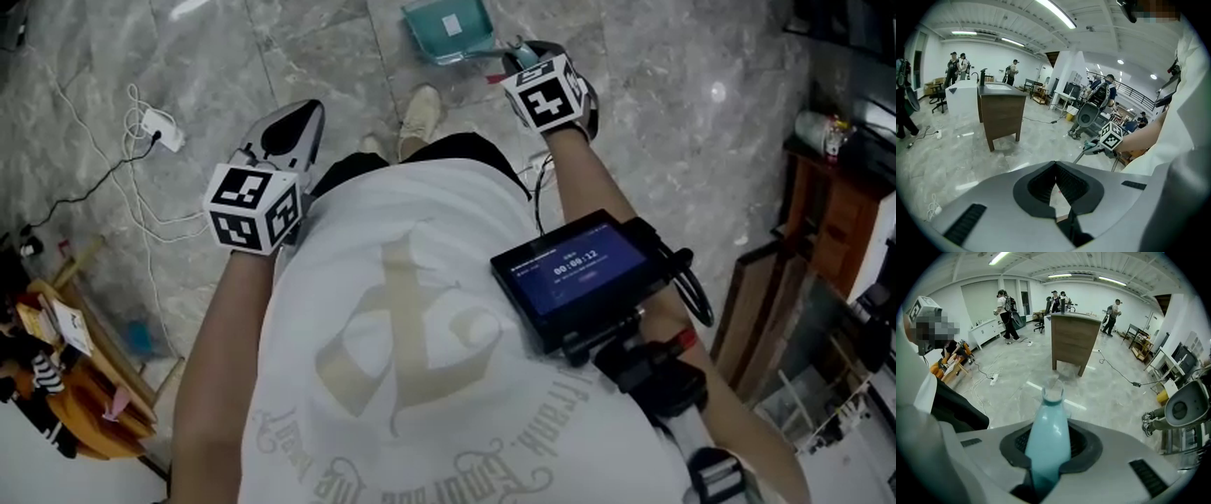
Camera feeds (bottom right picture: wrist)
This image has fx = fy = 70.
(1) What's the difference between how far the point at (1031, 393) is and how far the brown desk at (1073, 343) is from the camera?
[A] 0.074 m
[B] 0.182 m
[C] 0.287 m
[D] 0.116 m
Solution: B
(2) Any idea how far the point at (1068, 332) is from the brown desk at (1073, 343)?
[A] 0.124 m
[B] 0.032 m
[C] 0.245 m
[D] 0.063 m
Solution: A
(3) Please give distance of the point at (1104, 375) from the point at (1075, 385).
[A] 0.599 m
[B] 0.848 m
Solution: A
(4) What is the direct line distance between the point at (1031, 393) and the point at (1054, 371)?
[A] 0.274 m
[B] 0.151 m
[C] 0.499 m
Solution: C
